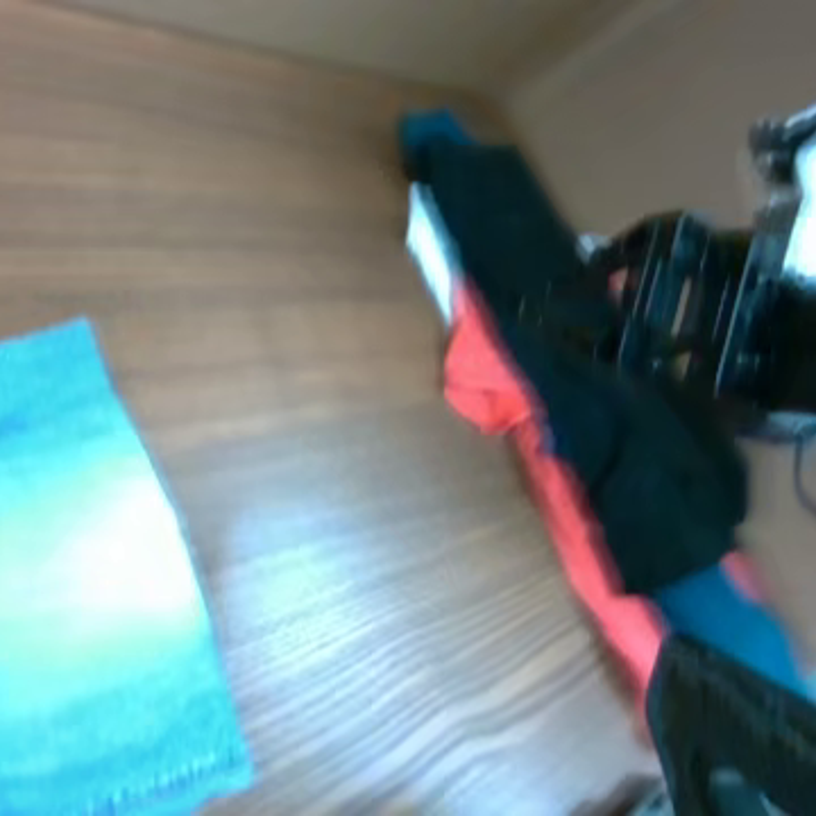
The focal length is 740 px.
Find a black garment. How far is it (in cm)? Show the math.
Pixel: (644, 443)
Edges: (491, 148), (706, 568)
Size in pixels = sqrt((706 - 491)**2 + (568 - 148)**2) = 472 px
True size ~ 47.2 cm
Depth = focal length * true size / size in pixels = 740 * 47.2 / 472 = 74.0 cm
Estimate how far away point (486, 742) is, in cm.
49.3
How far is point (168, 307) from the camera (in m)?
0.51
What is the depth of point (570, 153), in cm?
93.1
